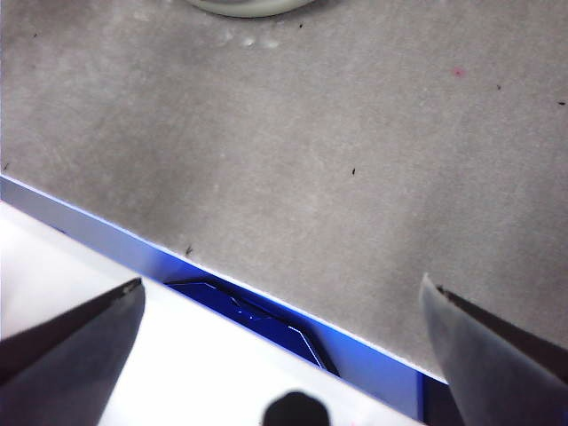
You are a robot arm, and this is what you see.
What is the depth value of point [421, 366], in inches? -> 12.0 inches, roughly.
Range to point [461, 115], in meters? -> Somewhere near 0.352 meters.
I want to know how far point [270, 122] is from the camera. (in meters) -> Looks like 0.376 meters.
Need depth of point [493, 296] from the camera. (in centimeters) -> Roughly 30.8 centimeters.
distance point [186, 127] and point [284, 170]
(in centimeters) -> roughly 10.8 centimeters
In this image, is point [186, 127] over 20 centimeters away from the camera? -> yep
